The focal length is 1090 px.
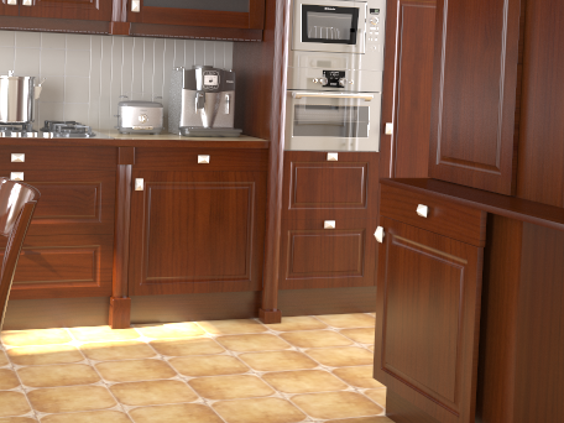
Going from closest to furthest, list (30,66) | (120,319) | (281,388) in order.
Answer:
(281,388), (120,319), (30,66)

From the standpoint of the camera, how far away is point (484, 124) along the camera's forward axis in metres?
3.31

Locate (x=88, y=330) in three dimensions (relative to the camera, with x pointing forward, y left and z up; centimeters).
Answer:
(468, 81, -50)

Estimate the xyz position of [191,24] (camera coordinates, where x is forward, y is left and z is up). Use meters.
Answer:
(4.81, 0.40, 0.83)

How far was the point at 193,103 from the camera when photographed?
497cm

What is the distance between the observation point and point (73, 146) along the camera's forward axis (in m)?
4.59

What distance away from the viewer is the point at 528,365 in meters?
3.01

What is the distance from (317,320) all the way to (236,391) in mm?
1152

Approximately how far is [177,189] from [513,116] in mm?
1982

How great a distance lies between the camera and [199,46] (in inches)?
209

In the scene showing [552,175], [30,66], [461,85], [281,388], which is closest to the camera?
[552,175]

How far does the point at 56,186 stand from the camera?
4.59 metres

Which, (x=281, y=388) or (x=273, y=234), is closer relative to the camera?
(x=281, y=388)

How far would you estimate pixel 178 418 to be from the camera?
3.60m

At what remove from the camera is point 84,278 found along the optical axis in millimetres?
4688

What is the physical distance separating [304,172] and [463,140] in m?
1.62

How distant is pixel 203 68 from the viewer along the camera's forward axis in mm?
4953

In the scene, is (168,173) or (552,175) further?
(168,173)

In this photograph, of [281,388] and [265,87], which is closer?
[281,388]

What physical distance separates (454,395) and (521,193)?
2.00 feet

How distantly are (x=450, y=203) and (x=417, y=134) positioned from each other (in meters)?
2.02

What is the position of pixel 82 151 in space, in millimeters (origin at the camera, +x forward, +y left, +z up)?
(4601, 839, 253)

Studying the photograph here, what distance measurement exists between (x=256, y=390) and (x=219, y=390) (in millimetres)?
132
